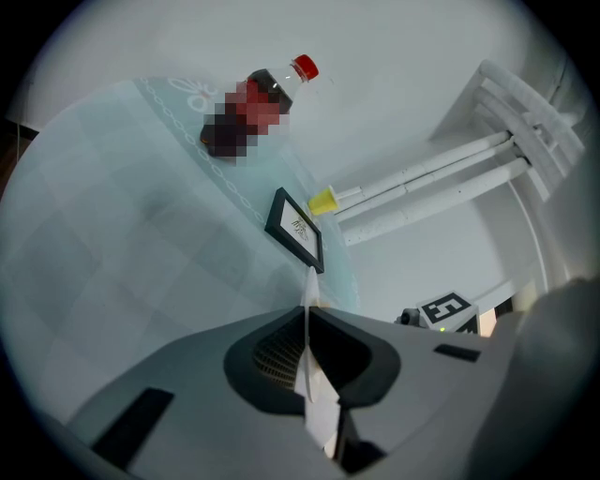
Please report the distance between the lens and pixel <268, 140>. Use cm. Seen from the camera, pixel <268, 140> lies at a depth of 33.7 centimetres.
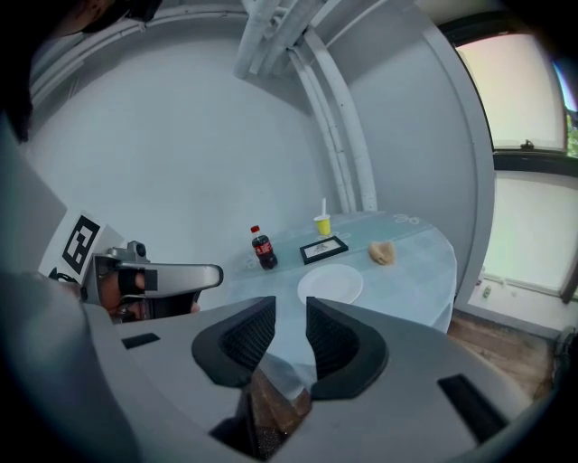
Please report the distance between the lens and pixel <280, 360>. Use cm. Seen from the camera, pixel <280, 360> lies at a depth of 18.1 centimetres.
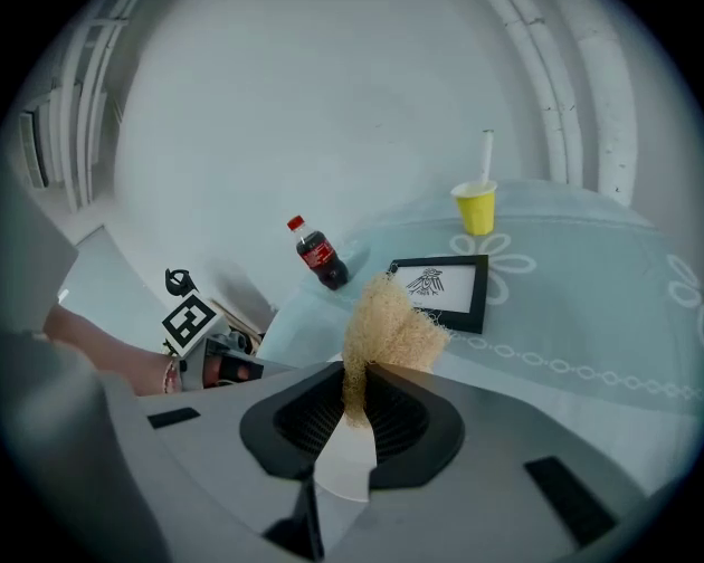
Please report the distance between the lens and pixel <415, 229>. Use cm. Seen from the camera, pixel <415, 229> lies at a depth of 37.1 centimetres.
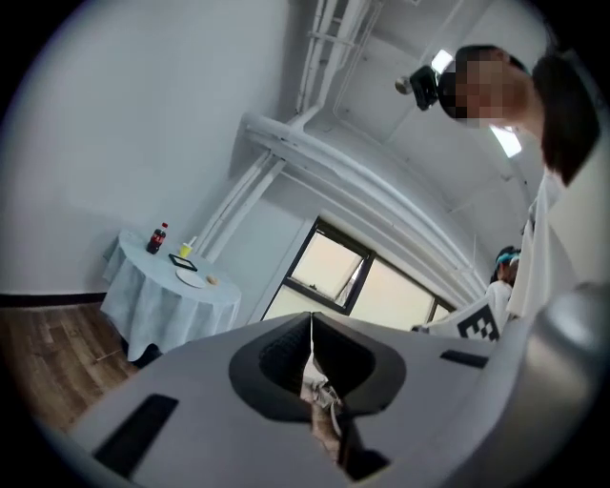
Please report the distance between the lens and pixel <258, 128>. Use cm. Seen from the camera, pixel <258, 128> lies at a depth of 113.0 centimetres.
